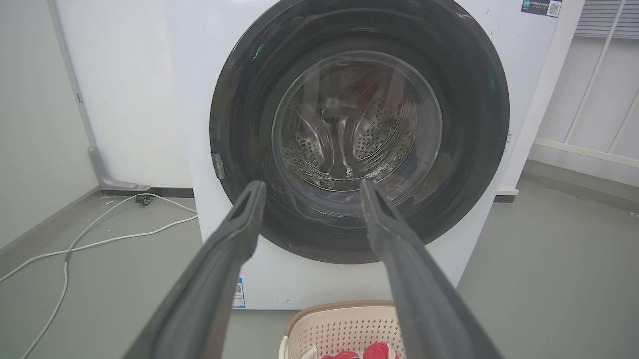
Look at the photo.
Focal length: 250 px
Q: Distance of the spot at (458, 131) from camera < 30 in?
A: Yes
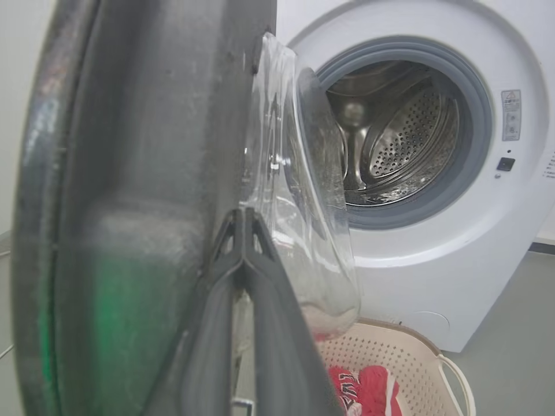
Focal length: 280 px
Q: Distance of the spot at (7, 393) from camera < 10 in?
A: No
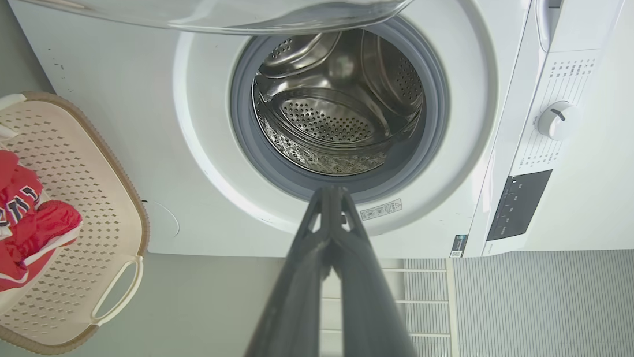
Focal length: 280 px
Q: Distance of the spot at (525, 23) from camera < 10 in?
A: No
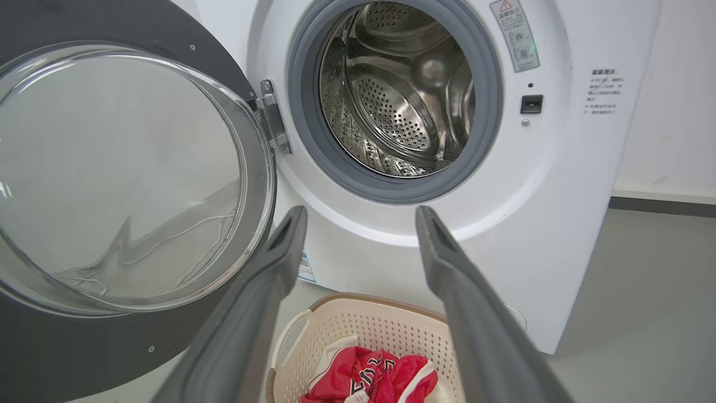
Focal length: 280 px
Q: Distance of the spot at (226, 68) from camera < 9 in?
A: No
